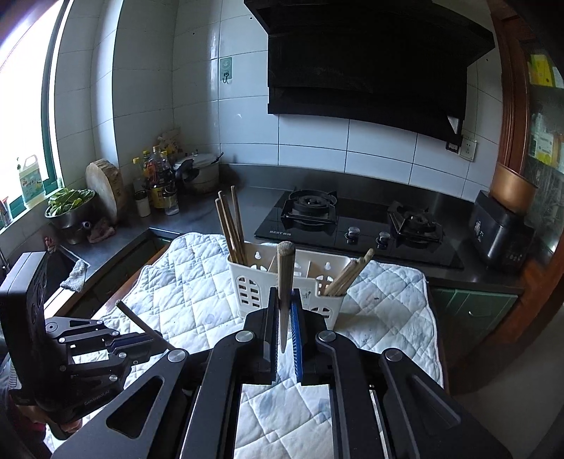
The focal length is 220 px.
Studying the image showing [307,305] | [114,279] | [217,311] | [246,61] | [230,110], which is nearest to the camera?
[307,305]

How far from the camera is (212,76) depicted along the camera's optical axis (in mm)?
857

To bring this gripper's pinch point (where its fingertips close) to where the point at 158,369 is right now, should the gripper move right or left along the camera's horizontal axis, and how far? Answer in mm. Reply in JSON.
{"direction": "left", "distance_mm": 44}

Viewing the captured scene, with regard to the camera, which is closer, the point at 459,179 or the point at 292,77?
the point at 292,77

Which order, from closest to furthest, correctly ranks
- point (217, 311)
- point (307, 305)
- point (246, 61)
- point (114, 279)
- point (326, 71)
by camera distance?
1. point (307, 305)
2. point (217, 311)
3. point (114, 279)
4. point (326, 71)
5. point (246, 61)

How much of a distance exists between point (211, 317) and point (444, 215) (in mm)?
1125

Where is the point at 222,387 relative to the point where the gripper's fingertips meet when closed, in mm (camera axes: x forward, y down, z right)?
(-76, 8, -19)

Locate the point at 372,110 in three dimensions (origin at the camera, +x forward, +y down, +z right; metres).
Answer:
(0.727, -0.540, 0.382)

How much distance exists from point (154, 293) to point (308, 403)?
16.30 inches

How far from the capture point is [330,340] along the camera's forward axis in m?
0.08

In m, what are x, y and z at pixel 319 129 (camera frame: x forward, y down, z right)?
(0.897, -0.511, 0.176)

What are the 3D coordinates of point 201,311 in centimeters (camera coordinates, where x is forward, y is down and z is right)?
(41.5, 14.7, -16.5)

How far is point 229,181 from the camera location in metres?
1.12

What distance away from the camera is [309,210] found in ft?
2.61

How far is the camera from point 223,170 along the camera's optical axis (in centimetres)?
110.1

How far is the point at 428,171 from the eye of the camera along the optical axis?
830 mm

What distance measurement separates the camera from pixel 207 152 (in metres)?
1.10

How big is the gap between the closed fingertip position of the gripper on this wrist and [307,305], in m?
0.23

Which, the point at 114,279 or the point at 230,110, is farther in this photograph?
the point at 230,110

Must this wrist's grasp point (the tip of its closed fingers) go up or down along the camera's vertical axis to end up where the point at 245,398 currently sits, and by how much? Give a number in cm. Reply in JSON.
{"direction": "down", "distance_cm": 20.9}

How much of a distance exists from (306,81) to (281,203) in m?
0.55

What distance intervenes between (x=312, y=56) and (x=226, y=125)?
0.56 m

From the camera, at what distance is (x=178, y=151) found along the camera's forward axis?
105.8 centimetres

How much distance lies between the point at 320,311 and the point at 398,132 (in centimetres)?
88.5

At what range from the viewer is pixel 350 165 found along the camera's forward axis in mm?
946

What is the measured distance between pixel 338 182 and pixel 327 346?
39.21 inches

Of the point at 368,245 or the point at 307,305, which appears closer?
the point at 307,305
